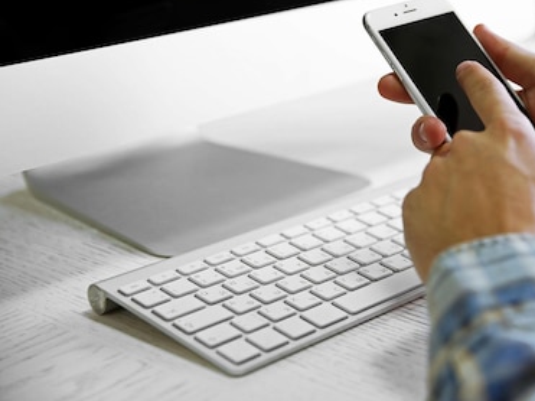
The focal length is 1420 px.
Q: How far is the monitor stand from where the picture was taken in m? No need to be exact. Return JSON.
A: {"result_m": 1.00}
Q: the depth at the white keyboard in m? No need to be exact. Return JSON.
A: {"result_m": 0.84}
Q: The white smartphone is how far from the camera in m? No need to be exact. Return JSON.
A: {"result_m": 0.94}
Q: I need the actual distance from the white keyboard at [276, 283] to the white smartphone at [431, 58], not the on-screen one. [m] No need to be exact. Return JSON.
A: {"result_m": 0.19}
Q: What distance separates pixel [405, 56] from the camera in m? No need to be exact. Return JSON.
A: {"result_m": 0.93}
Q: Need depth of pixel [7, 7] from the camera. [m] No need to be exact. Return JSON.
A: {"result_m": 0.86}
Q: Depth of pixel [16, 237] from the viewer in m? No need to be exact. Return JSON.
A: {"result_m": 0.95}
